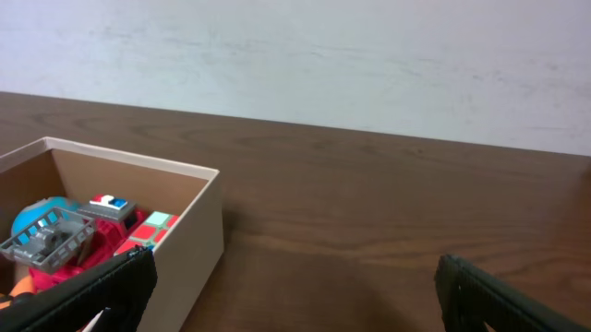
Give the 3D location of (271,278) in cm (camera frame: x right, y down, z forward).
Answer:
(-2.1, 11.0, 29.0)

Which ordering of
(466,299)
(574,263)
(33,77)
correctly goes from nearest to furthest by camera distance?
(466,299), (574,263), (33,77)

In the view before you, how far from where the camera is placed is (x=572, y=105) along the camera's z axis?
53.4 cm

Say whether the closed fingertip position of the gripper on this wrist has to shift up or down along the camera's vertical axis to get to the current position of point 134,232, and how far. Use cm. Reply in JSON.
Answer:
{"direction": "down", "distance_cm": 2.1}

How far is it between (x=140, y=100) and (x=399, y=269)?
0.580 meters

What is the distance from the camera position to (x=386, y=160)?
509 mm

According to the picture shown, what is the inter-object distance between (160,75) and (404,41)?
0.459 metres

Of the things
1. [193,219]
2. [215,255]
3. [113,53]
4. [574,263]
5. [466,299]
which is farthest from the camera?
[113,53]

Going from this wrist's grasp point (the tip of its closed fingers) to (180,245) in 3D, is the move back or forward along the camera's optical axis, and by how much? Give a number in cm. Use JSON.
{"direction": "forward", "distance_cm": 11.4}

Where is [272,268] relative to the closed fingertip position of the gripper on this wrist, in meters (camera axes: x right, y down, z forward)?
(-0.020, 0.070, 0.205)

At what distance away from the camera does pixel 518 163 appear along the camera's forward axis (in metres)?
0.534

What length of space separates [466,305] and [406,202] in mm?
349

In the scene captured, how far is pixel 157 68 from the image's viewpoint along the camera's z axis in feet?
1.903

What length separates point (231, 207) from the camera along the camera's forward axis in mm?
374

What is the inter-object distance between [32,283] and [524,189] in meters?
0.608

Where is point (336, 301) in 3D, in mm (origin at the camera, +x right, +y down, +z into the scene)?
(40, 126, 275)

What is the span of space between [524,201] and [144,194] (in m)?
0.507

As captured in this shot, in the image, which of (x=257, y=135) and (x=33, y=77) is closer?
(x=257, y=135)

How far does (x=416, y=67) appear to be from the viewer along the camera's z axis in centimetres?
52.5

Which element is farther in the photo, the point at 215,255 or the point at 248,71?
the point at 248,71

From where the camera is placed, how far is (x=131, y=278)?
0.085 metres

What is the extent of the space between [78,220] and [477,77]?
23.81 inches

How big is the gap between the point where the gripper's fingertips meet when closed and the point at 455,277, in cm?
4.7

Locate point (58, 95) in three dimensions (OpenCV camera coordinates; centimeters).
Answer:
(-50.1, -14.9, 63.5)

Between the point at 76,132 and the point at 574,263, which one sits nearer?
the point at 574,263

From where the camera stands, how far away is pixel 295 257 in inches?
12.40

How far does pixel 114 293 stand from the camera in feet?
0.254
